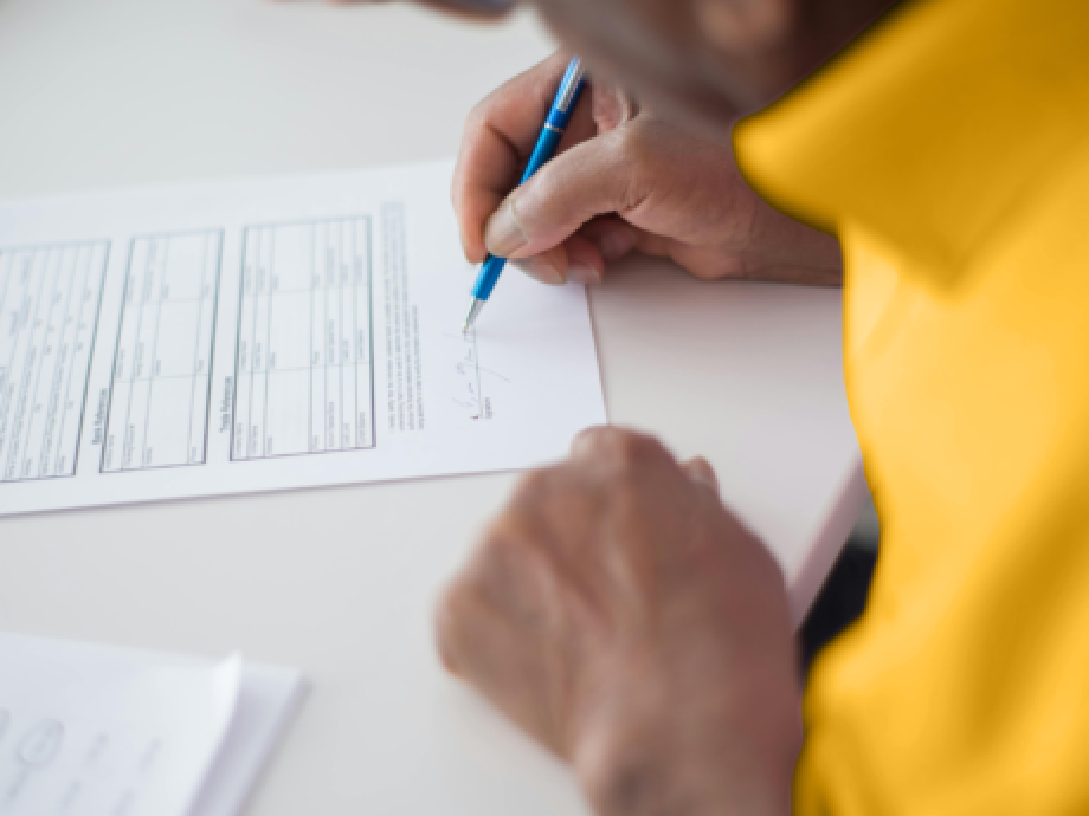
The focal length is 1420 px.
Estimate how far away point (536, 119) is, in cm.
62.5
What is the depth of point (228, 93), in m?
0.684
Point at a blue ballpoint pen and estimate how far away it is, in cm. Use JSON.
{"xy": [531, 169], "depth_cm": 60.8}
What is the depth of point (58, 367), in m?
0.572
